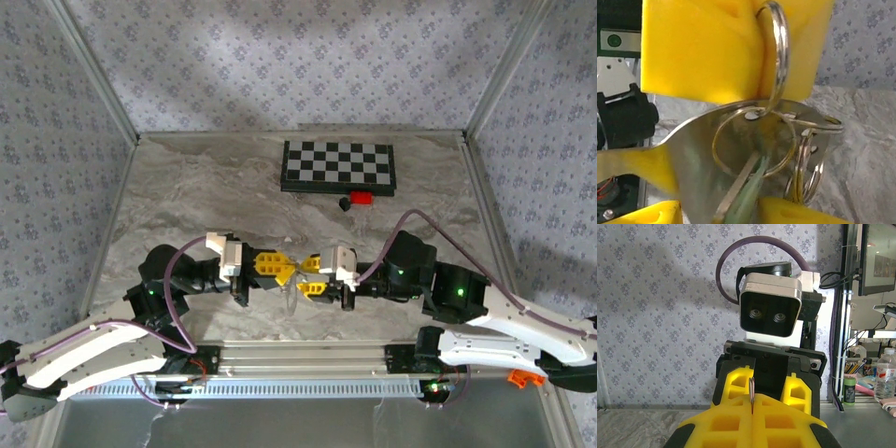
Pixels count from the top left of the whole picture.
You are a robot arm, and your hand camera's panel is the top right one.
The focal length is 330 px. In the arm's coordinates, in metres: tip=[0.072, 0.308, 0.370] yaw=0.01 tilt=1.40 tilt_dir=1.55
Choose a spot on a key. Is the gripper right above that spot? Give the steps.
Key: pixel (733, 221)
Where the gripper would land: (720, 215)
Offset right in the picture: about 0.002 m
Offset up in the picture: about -0.006 m
Picture right, in the arm's axes = (cos(yaw), sin(yaw)) = (cos(0.01), sin(0.01)) = (1.000, 0.010)
Picture up, in the arm's axes = (-sin(yaw), cos(yaw)) = (-0.010, 1.000)
Move = offset right * picture right + offset up * picture up = 0.002 * (1.000, 0.010) + (-0.006) * (-0.010, 1.000) = (0.002, -0.006) m
Goal = tip + move = (0.072, 0.308) + (0.002, -0.006) = (0.074, 0.302) m
Length of the move = sqrt(0.002^2 + (-0.006)^2) = 0.006 m
Lined up (within 0.02 m)? 0.006 < 0.02, so yes
